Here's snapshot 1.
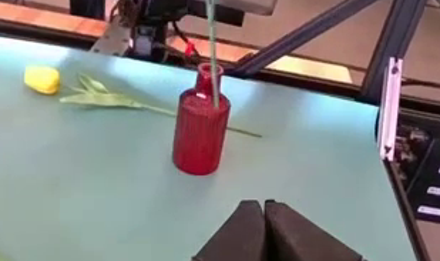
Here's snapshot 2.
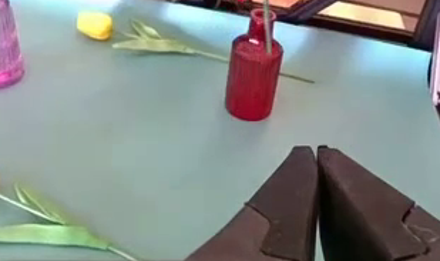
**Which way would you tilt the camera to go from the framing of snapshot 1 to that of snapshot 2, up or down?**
down

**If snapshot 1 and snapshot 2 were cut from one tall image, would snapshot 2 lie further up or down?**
down

